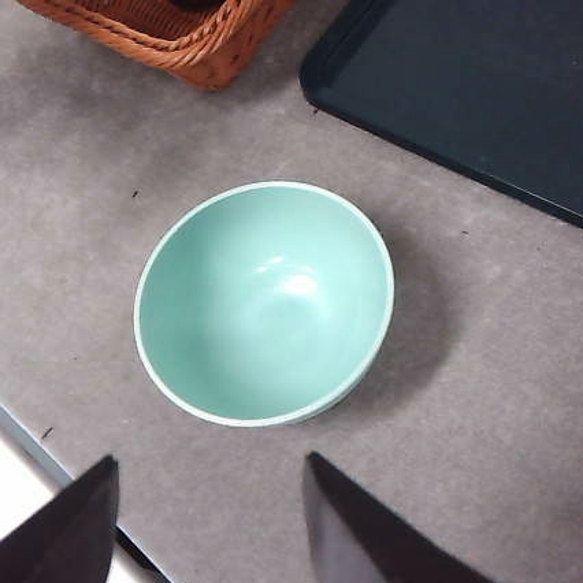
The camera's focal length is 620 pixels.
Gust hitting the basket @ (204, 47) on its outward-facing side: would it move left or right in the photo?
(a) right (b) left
(a)
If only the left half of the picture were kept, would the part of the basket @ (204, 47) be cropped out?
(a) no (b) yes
(a)
